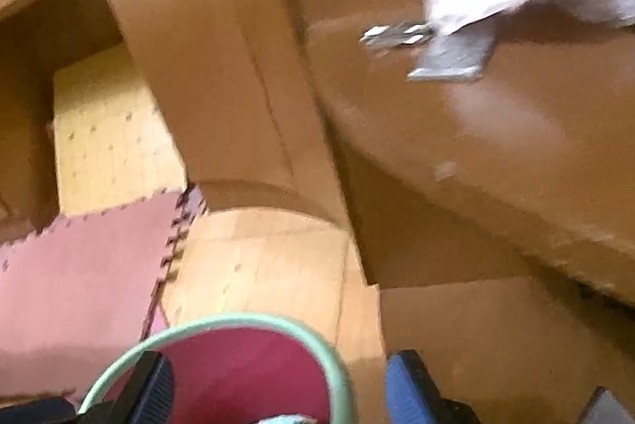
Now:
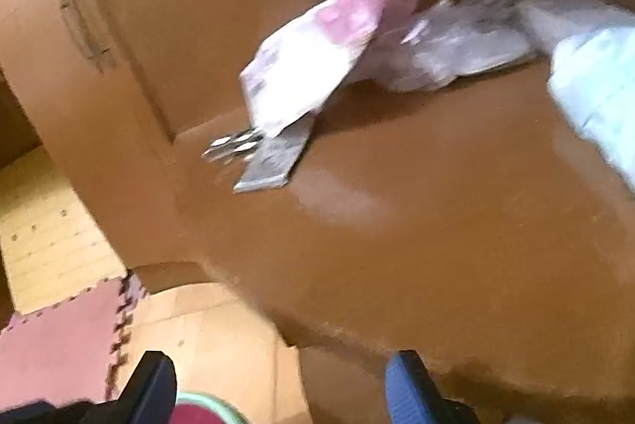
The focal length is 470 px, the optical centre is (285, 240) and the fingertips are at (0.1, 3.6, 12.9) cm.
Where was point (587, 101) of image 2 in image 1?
out of view
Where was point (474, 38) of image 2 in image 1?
out of view
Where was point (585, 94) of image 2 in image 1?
out of view
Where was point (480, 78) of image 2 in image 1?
out of view
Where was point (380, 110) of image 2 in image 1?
[558, 34]
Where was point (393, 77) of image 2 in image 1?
[577, 3]
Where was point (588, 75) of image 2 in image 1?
out of view
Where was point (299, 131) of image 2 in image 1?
[480, 32]
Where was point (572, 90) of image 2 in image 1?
out of view
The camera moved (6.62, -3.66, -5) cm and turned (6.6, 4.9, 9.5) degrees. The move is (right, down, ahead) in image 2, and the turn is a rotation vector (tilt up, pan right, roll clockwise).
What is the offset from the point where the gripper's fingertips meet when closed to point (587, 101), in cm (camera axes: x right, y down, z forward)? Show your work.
Match in image 1: out of view, so can't triangulate
Estimated depth ≈ 19.1 cm
Right of the camera ≈ 15.0 cm
Down from the camera ≈ -6.9 cm
Offset = (right, down, depth) − fingertips = (15.0, -6.9, 19.1) − (0.1, 3.6, 12.9) = (14.9, -10.5, 6.2) cm
Between the fingers? no
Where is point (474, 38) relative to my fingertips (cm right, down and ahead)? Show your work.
Match in image 1: out of view, so can't triangulate
Estimated depth ≈ 28.6 cm
Right of the camera ≈ 13.1 cm
Down from the camera ≈ -14.0 cm
Offset = (right, down, depth) − fingertips = (13.1, -14.0, 28.6) − (0.1, 3.6, 12.9) = (13.0, -17.6, 15.7) cm
Between the fingers? no
